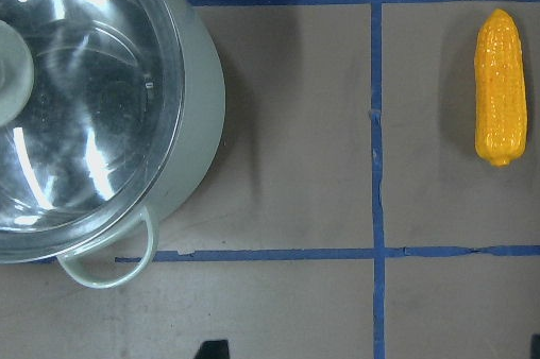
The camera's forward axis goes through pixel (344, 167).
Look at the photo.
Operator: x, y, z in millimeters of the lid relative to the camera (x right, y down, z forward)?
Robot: (-211, -77, 408)
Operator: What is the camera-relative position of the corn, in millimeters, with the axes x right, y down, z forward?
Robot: (135, -80, 427)
